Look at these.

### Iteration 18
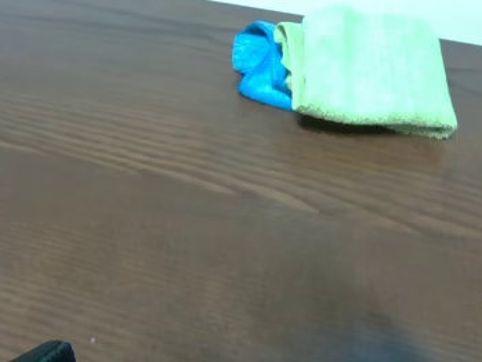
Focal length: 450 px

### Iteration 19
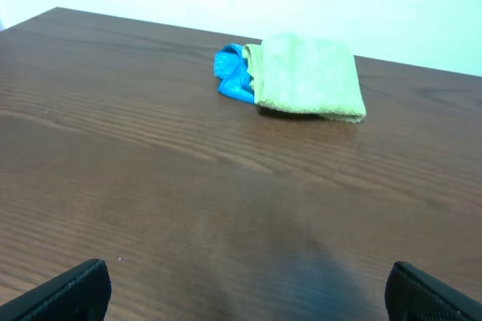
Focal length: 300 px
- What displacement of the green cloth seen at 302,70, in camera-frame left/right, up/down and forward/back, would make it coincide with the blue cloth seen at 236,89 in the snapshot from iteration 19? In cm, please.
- Left by 8.4 centimetres, then down by 1.5 centimetres, then forward by 3.2 centimetres.
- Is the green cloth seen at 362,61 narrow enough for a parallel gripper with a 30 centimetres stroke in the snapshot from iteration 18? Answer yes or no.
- Yes.
